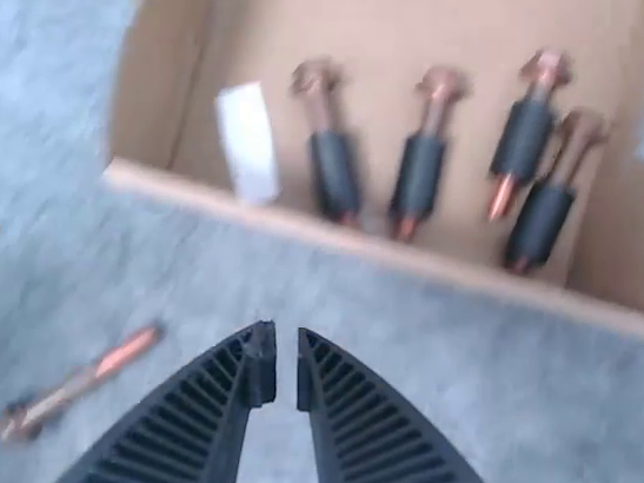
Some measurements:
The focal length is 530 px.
Q: Depth reading at the white paper slip at (246,140) (mm)? Leave out the unit.
A: 231
Q: How far is point (498,268) located from the white paper slip at (246,140) (mm)? Leave out the unit.
A: 124
Q: Between point (294,333) and point (15,401), what's the distance (mm)? Leave out the unit.
A: 122
Q: What depth does the camera see point (498,268) at (mm)? Leave out the unit.
A: 236
